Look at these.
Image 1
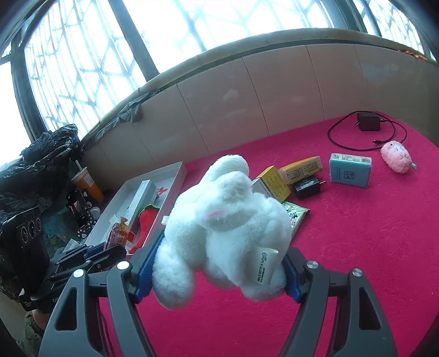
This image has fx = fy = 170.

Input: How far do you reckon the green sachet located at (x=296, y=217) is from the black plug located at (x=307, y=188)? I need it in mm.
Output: 57 millimetres
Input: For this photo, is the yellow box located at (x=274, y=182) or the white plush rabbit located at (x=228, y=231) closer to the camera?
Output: the white plush rabbit
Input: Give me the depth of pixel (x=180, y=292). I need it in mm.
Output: 75 millimetres
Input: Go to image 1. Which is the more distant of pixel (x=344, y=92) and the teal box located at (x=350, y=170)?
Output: pixel (x=344, y=92)
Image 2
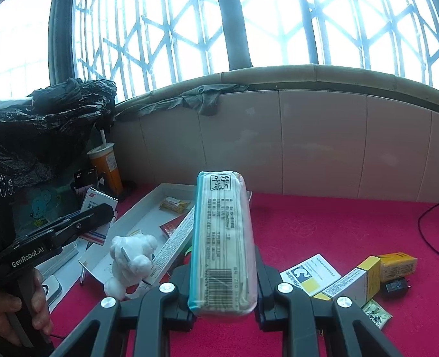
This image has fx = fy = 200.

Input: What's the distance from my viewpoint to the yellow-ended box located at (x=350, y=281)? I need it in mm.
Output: 172 millimetres
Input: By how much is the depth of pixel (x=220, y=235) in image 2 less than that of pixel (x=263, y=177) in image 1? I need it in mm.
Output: 168 millimetres
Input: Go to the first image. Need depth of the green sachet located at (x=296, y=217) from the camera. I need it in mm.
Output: 221 millimetres
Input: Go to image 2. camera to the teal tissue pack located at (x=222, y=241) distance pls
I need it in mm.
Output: 82 millimetres
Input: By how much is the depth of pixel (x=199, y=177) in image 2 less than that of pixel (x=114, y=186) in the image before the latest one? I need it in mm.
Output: 547 millimetres
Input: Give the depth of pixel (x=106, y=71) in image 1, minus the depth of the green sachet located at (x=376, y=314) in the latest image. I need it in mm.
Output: 396 millimetres
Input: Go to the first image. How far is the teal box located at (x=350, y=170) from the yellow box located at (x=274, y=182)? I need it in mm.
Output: 131 millimetres
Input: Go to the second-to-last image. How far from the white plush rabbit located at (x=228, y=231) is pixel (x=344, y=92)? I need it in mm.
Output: 581 millimetres
